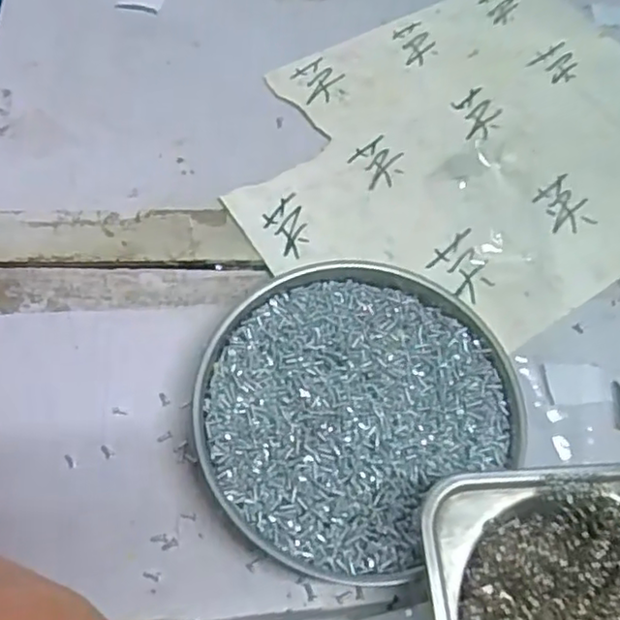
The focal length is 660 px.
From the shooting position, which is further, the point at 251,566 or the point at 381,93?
the point at 381,93

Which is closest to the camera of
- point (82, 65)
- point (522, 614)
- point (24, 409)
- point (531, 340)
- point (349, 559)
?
point (522, 614)

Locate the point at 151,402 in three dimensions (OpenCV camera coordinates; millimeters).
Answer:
(-71, 41, 295)

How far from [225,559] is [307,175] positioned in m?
0.195

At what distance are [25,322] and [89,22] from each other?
19.8 cm

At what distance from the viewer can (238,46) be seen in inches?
15.75

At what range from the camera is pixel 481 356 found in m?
0.299

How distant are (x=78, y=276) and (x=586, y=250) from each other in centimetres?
25.9

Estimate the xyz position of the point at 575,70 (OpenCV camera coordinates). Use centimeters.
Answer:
(16.6, -15.0, 41.4)

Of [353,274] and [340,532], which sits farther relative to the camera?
[353,274]

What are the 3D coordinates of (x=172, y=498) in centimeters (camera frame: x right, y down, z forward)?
(-5.7, 7.9, 27.8)

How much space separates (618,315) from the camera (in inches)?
13.28

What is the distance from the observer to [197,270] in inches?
12.93

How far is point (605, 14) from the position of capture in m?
0.439

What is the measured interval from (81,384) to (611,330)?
257 mm

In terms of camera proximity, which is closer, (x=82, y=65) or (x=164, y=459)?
(x=164, y=459)

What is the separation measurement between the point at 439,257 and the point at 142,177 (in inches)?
6.25

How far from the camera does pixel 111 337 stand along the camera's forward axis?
30.9cm

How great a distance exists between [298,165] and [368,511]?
0.602 feet

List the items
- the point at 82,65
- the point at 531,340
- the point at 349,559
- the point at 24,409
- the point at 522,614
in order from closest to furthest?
the point at 522,614
the point at 349,559
the point at 24,409
the point at 531,340
the point at 82,65

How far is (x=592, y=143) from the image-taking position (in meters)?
0.382

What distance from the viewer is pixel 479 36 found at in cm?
42.1

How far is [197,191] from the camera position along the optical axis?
0.349m
